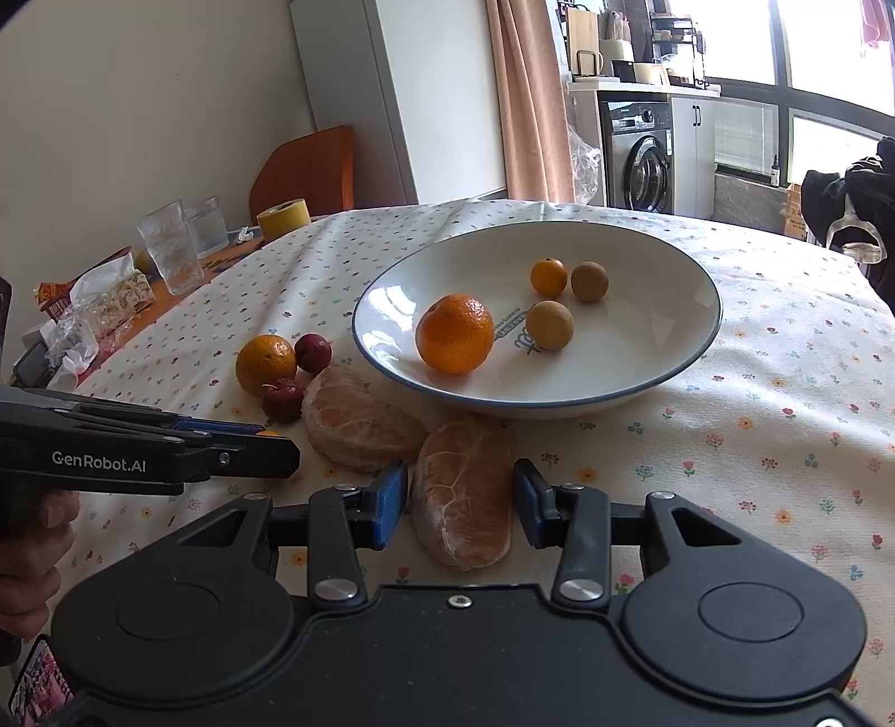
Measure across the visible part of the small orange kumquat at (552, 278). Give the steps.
Actual size: about 2.6 cm
Edge pixels: (529, 275), (567, 281)
Size in the image = sqrt((567 - 529)^2 + (281 - 275)^2) = 38 px
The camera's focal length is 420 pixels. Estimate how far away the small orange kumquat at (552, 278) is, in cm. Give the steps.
Depth = focal length * actual size / size in the image = 420 * 2.6 / 38 = 28.7 cm
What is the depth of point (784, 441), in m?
0.147
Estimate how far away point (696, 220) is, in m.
0.385
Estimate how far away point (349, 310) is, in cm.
32.5
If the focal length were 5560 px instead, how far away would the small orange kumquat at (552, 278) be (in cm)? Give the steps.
Depth = focal length * actual size / size in the image = 5560 * 2.6 / 38 = 380.4 cm
